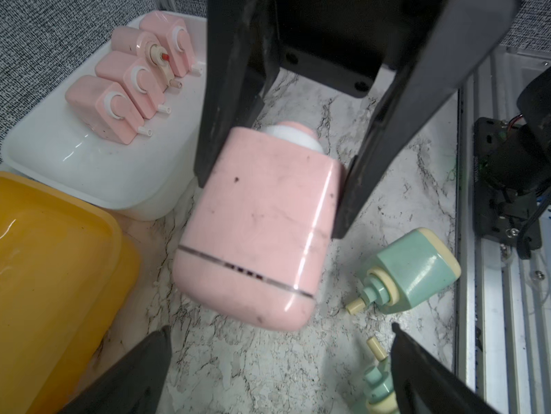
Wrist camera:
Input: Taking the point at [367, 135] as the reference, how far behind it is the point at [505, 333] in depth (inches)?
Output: Close to 6.5 inches.
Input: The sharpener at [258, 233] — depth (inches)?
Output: Its depth is about 3.2 inches.
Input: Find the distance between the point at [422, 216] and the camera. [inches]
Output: Looks like 12.1 inches.
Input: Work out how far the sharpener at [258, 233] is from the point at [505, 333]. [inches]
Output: approx 13.0 inches
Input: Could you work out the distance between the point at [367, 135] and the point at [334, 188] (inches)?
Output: Straight line: 0.8 inches.
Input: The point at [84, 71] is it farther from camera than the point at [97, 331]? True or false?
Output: true
